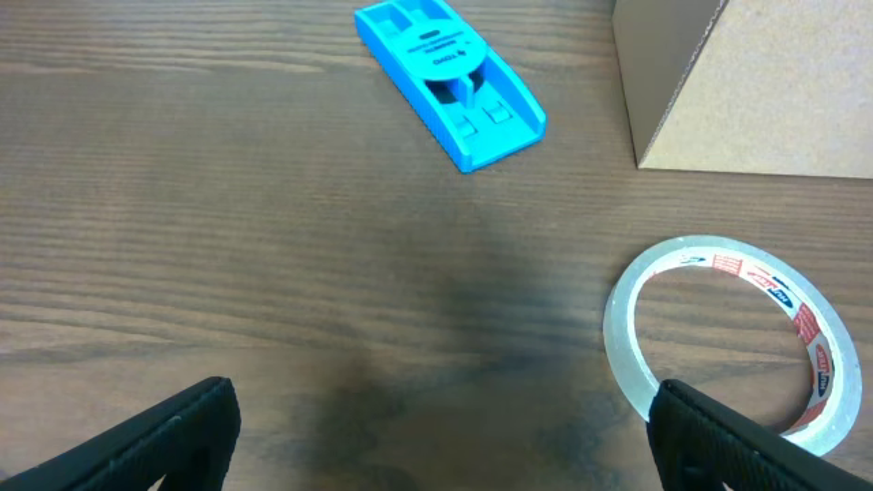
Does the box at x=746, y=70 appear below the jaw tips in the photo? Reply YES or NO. NO
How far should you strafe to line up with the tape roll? 119mm to the right
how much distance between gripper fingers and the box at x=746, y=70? about 180mm
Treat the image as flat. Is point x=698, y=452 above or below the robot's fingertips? below
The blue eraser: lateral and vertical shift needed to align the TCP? 18mm to the right; 37mm up
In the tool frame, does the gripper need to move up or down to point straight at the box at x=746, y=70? up
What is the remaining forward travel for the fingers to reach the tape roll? about 105mm
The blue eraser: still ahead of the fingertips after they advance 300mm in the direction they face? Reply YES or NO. NO
